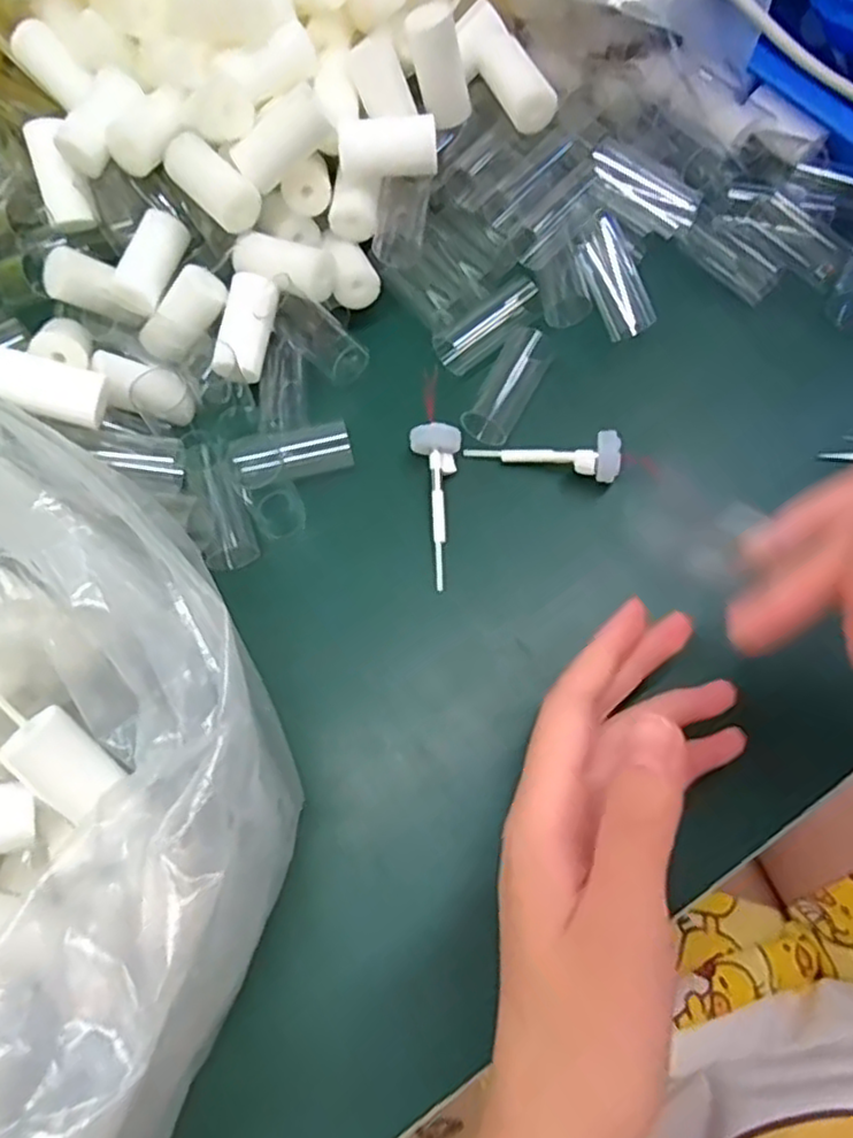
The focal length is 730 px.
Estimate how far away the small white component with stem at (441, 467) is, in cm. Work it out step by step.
Edge pixels: (451, 425), (438, 592)
Actual span ≈ 6.8 cm
Apparent span = √((451 - 438)² + (592 - 425)²) = 168 px
Depth = focal length × actual span / apparent span = 730 × 6.8 / 168 = 29.5 cm
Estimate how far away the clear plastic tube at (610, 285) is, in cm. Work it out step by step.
Edge pixels: (586, 224), (641, 334)
Actual span ≈ 5.4 cm
Apparent span = √((641 - 586)² + (334 - 224)²) = 123 px
Depth = focal length × actual span / apparent span = 730 × 5.4 / 123 = 32.0 cm
